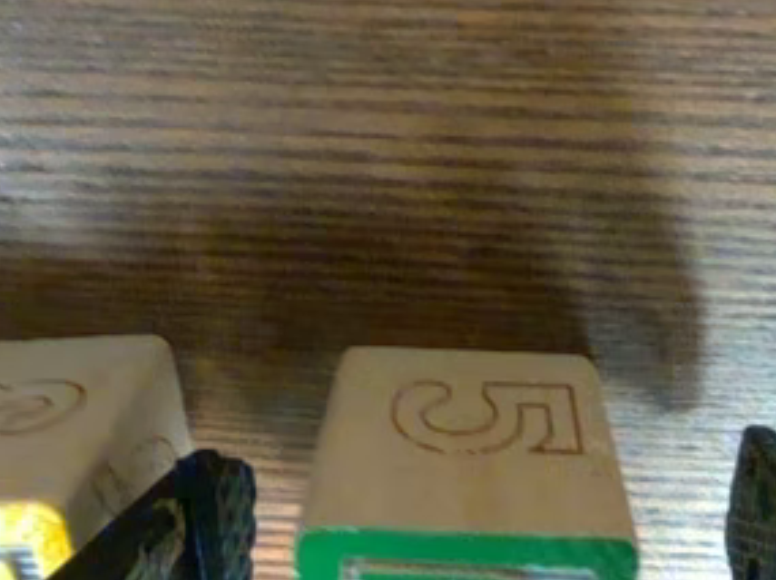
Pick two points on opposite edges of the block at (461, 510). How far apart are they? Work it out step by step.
True size ≈ 2.9 cm
Edge pixels: (306, 510), (627, 510)
Apparent size = 627 − 306 = 321 px
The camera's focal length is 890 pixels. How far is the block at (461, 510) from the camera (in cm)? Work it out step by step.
Distance from the camera = focal length × true size ÷ apparent size = 890 × 2.9 ÷ 321 = 8.0 cm
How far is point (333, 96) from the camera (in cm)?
9.5
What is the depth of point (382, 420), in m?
0.090
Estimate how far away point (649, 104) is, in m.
0.094
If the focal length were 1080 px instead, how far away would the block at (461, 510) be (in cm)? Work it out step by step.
Distance from the camera = focal length × true size ÷ apparent size = 1080 × 2.9 ÷ 321 = 9.8 cm
